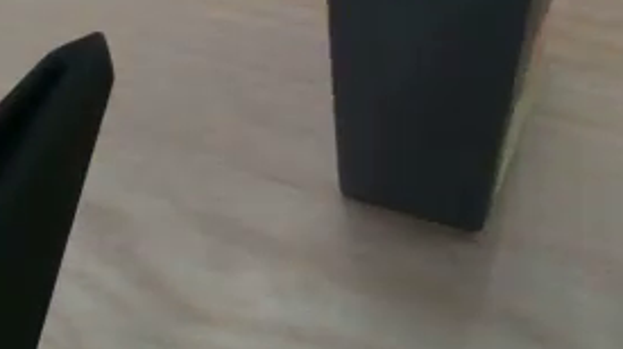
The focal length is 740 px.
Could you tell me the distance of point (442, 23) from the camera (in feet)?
0.388

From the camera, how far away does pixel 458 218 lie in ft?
0.525

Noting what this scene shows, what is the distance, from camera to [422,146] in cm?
14.5

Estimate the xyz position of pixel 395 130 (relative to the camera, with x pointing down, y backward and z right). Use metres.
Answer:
(-0.009, -0.144, 0.016)

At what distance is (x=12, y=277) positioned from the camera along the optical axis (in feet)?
0.284

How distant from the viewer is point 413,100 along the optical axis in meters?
0.136

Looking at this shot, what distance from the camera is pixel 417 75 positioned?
13.0 centimetres

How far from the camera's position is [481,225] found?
0.161m

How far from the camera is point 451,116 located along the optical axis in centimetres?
13.6

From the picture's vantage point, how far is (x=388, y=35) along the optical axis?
0.408 feet
